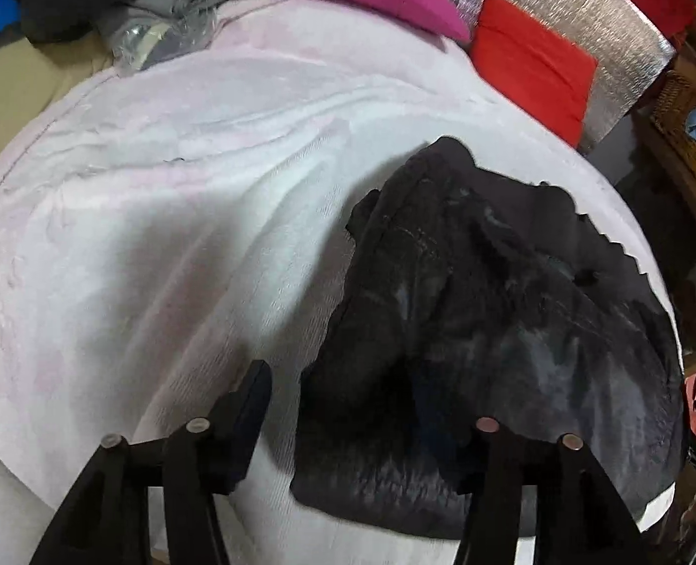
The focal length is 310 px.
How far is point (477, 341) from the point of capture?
0.425 ft

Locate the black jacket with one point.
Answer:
[490,343]

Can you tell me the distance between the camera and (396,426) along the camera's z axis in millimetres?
107

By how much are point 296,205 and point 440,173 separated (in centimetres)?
10.3

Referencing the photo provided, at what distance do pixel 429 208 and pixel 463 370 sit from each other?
9.6cm

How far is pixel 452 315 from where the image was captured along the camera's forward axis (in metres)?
0.14

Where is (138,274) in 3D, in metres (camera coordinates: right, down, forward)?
(-0.122, -0.005, 0.149)

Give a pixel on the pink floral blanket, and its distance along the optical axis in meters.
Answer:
[140, 243], 0.157 meters

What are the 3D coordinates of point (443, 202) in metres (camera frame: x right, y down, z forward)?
(0.060, -0.050, 0.181)

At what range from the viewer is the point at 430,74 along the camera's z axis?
1.302 feet

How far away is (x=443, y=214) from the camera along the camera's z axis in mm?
174

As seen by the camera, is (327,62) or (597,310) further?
(327,62)

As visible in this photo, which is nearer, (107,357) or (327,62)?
(107,357)

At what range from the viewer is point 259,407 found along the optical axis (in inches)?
3.64

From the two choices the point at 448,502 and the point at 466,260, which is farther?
the point at 466,260

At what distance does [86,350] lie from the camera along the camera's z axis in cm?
12.0

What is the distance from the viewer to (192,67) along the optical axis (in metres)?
0.29

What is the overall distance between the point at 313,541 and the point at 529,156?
0.52m

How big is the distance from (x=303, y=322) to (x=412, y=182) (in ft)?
0.36
